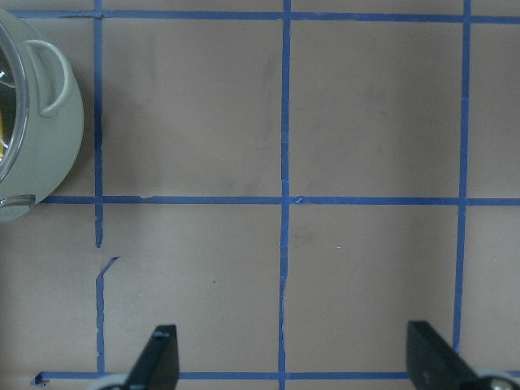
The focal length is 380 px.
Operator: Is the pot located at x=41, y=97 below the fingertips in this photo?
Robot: No.
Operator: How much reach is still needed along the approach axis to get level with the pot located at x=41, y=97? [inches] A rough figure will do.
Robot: 8 inches from the fingertips.
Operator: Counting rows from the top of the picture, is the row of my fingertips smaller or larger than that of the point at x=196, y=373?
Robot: The row number is smaller for the fingertips.
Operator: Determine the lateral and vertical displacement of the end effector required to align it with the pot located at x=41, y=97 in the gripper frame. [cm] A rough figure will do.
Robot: It's 23 centimeters left and 13 centimeters up in the gripper's frame.
